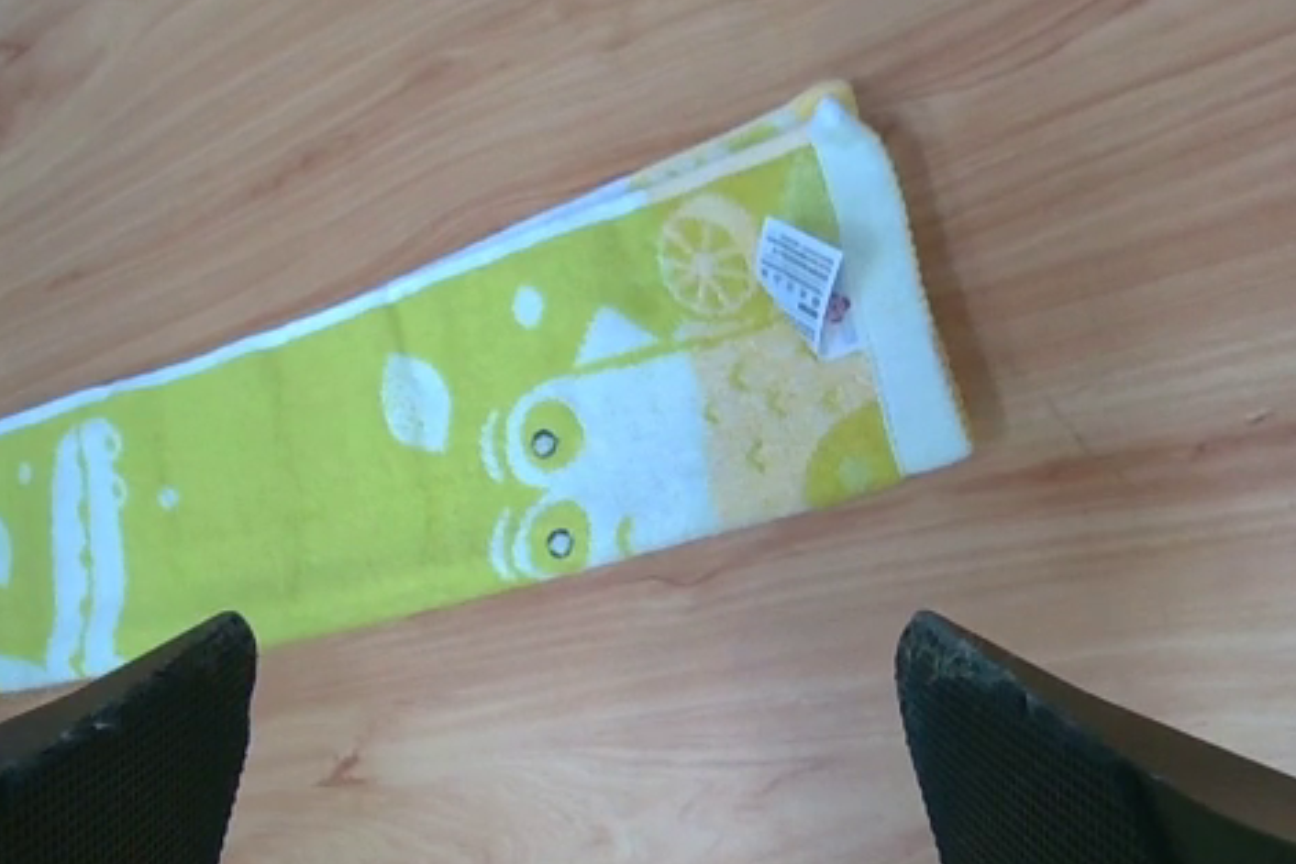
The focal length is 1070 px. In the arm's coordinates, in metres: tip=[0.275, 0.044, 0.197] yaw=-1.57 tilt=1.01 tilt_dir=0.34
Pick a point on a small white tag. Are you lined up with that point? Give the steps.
Small white tag: pixel (796, 265)
Where the gripper would land, going straight down: (882, 605)
Gap right in the picture ≈ -0.016 m
Gap up in the picture ≈ 0.096 m
Picture right, in the arm's axes = (cos(yaw), sin(yaw)) = (cos(-1.57), sin(-1.57)) = (0.001, -1.000)
Picture up, in the arm's axes = (-sin(yaw), cos(yaw)) = (1.000, 0.001)
Move = gap right · picture right + gap up · picture up = -0.016 · (0.001, -1.000) + 0.096 · (1.000, 0.001) = (0.096, 0.016) m
Target = tip + move = (0.275, 0.044) + (0.096, 0.016) = (0.371, 0.060) m
Distance to move = √(0.096² + 0.016²) = 0.097 m
Lined up (within 0.02 m)? 0.097 ≥ 0.02, so no
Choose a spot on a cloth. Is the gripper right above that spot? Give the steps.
Cloth: pixel (581, 394)
Where the gripper would land, going straight down: (882, 605)
Gap right in the picture ≈ -0.095 m
Gap up in the picture ≈ 0.068 m
Picture right, in the arm's axes = (cos(yaw), sin(yaw)) = (cos(-1.57), sin(-1.57)) = (0.001, -1.000)
Picture up, in the arm's axes = (-sin(yaw), cos(yaw)) = (1.000, 0.001)
Move = gap right · picture right + gap up · picture up = -0.095 · (0.001, -1.000) + 0.068 · (1.000, 0.001) = (0.068, 0.095) m
Target = tip + move = (0.275, 0.044) + (0.068, 0.095) = (0.343, 0.139) m
Distance to move = √(0.068² + 0.095²) = 0.117 m
Lined up (within 0.02 m)? 0.117 ≥ 0.02, so no
